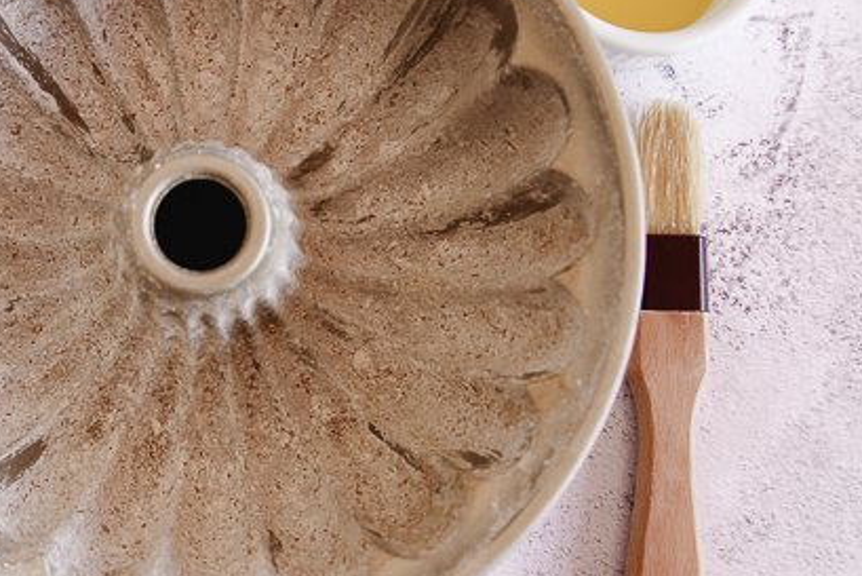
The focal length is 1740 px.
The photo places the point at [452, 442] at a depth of 493 mm.
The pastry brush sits 556 mm from the camera.
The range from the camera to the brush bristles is 551 mm.
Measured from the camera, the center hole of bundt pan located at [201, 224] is 506 mm away.
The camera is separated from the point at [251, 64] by 517 mm.
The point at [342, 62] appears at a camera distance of 517 mm.
